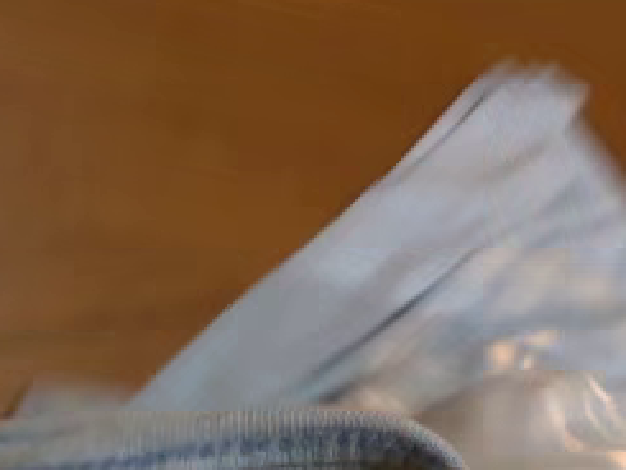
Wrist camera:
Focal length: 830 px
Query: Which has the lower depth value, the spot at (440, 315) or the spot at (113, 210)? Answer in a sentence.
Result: That would be the spot at (113, 210).
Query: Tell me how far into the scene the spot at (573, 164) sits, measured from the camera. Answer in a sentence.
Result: I'd say 61.9 cm.
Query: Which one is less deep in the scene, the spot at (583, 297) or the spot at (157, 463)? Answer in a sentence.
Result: The spot at (157, 463) is the nearer one.
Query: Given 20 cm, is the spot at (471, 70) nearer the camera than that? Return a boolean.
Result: False
